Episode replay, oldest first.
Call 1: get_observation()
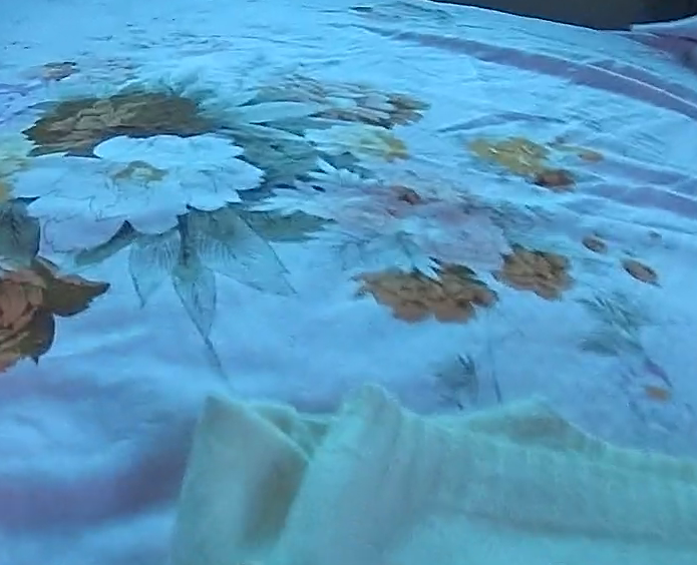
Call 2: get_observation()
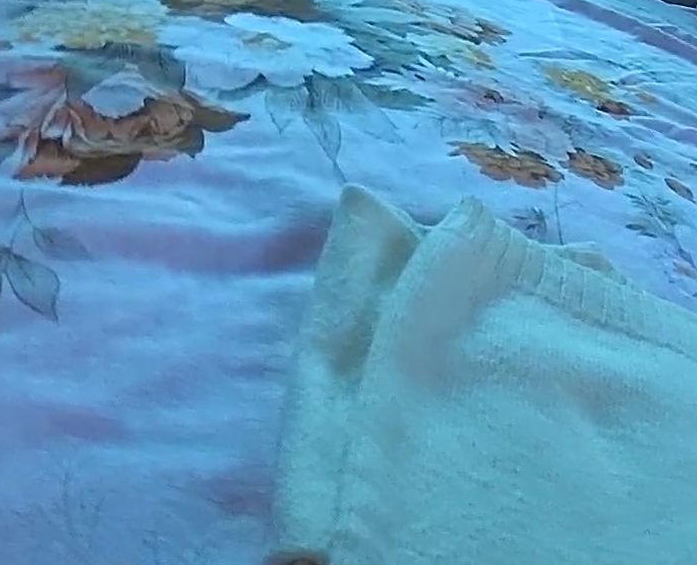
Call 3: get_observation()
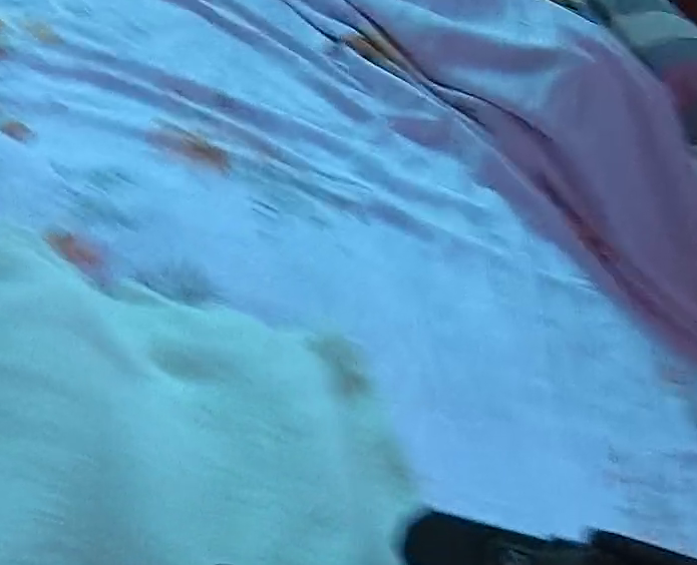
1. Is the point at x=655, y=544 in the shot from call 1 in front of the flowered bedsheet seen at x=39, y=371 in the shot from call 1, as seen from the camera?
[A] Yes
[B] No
A
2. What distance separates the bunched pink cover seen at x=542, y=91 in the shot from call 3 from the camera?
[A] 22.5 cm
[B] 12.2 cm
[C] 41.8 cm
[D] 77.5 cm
D
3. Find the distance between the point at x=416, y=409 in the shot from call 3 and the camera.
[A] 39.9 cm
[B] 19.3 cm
A
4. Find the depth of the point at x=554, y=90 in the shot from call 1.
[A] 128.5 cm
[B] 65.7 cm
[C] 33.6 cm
B
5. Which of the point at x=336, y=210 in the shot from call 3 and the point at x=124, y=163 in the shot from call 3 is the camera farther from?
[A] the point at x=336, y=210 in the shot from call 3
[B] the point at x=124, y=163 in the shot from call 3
A
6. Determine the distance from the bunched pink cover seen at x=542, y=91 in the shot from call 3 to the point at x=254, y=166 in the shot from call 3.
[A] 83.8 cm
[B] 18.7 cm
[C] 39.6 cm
C
